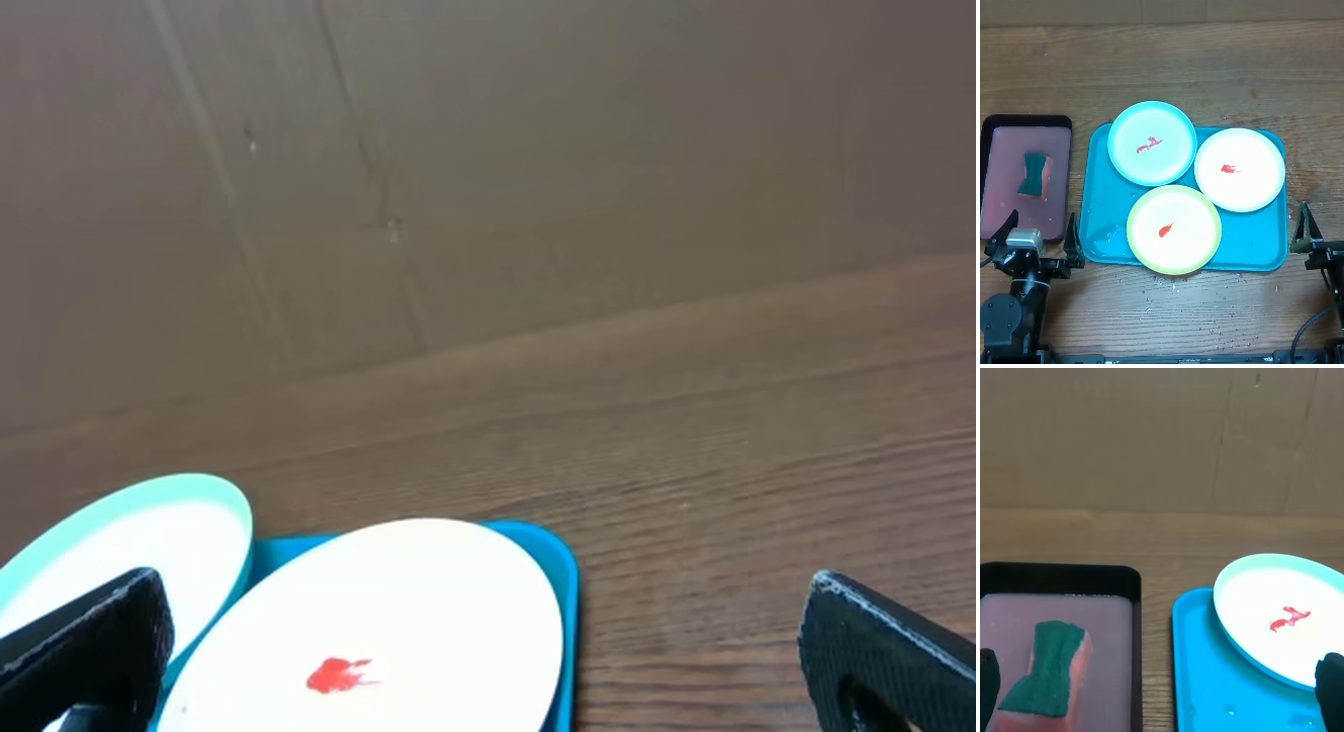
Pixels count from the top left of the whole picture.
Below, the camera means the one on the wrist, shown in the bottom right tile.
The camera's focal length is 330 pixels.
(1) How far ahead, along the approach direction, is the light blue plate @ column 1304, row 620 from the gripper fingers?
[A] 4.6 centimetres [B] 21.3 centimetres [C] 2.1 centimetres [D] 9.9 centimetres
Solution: [B]
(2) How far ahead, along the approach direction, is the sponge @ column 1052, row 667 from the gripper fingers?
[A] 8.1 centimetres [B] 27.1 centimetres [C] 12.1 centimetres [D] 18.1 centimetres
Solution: [C]
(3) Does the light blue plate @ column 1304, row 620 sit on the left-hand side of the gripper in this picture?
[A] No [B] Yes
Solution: [A]
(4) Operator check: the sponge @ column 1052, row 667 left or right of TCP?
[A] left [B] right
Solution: [A]
